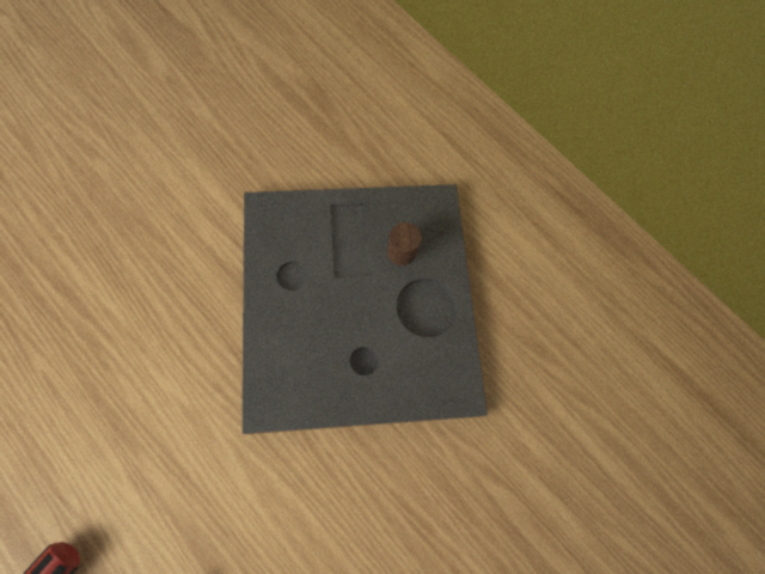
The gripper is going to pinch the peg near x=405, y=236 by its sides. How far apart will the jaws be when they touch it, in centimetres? 2.7
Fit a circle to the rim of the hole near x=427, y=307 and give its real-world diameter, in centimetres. 5.4
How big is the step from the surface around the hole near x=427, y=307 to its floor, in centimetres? 1.0
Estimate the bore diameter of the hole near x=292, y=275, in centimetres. 2.7
